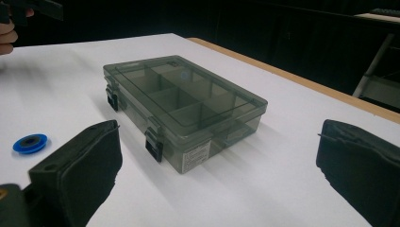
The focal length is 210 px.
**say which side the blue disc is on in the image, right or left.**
left

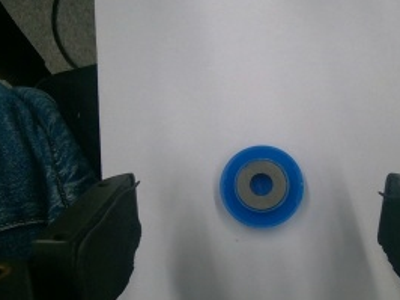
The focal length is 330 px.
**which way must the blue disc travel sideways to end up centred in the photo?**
left

